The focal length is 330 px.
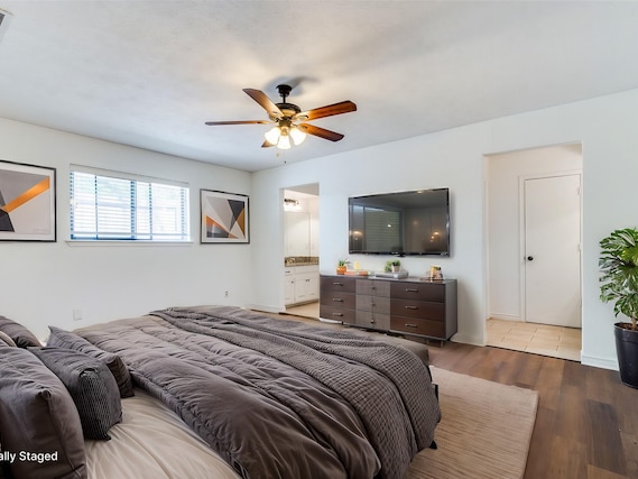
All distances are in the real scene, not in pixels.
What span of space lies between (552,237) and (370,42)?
4120mm

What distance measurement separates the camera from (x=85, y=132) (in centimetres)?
396

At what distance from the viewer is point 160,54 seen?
7.80 ft

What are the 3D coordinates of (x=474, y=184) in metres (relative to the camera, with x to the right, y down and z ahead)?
(1.81, -0.64, 3.91)

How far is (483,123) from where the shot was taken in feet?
12.6

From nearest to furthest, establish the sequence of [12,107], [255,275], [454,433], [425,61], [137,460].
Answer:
[137,460]
[454,433]
[425,61]
[12,107]
[255,275]

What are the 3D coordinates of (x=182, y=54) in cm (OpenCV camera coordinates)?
(-99, -133, 238)

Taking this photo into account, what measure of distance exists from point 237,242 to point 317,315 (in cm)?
193

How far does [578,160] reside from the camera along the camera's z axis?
463cm

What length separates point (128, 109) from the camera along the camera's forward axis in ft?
10.8

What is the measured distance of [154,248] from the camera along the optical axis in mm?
4741

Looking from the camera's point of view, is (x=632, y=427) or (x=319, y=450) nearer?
(x=319, y=450)

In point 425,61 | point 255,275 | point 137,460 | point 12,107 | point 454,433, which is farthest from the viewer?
point 255,275

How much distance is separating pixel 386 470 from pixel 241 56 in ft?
8.60

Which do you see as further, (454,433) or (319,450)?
(454,433)

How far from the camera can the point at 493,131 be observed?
377 centimetres

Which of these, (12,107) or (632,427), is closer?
(632,427)

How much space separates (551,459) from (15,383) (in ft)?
8.20

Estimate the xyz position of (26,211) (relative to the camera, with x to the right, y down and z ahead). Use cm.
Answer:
(-321, -31, 360)

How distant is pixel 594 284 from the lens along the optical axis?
323 centimetres

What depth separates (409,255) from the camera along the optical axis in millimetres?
4418

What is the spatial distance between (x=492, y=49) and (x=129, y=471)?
305 centimetres

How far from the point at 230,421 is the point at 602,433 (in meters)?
2.39
